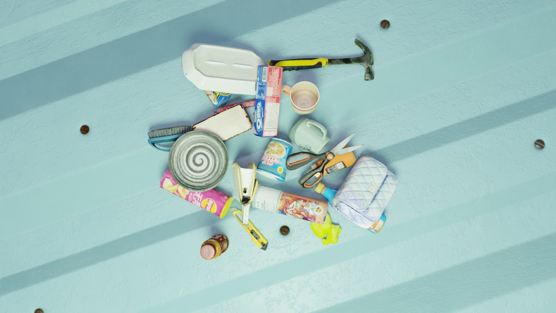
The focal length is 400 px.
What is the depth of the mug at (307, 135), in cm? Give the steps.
Edges: (293, 125), (326, 144)
Actual span across the view ≈ 11.2 cm
Span in pixels = √((326 − 293)² + (144 − 125)²) = 38 px
Depth = focal length × actual span / span in pixels = 400 × 11.2 / 38 = 117.9 cm
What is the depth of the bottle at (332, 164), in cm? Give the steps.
Edges: (311, 168), (354, 154)
Actual span across the view ≈ 13.4 cm
Span in pixels = √((354 − 311)² + (168 − 154)²) = 45 px
Depth = focal length × actual span / span in pixels = 400 × 13.4 / 45 = 119.1 cm
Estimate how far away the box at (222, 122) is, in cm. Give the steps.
Edges: (193, 130), (244, 107)
Actual span across the view ≈ 16.6 cm
Span in pixels = √((244 − 193)² + (130 − 107)²) = 56 px
Depth = focal length × actual span / span in pixels = 400 × 16.6 / 56 = 118.6 cm
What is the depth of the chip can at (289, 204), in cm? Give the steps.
Edges: (254, 195), (326, 213)
Actual span across the view ≈ 21.6 cm
Span in pixels = √((326 − 254)² + (213 − 195)²) = 74 px
Depth = focal length × actual span / span in pixels = 400 × 21.6 / 74 = 116.8 cm
